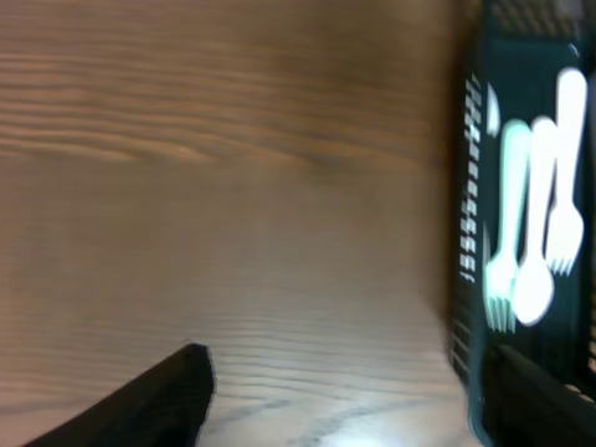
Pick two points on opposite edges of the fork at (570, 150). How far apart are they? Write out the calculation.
Physical size ~ 15.5 cm
Edges: (563, 273), (576, 70)
Apparent size = sqrt((576 - 563)**2 + (273 - 70)**2) = 203 px
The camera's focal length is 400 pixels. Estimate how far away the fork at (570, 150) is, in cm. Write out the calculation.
Distance from the camera = focal length * physical size / apparent size = 400 * 15.5 / 203 = 30.5 cm
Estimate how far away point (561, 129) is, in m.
0.302
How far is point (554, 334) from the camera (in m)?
0.310
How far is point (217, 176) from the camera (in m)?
0.307
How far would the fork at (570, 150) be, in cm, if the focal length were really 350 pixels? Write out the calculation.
Distance from the camera = focal length * physical size / apparent size = 350 * 15.5 / 203 = 26.7 cm
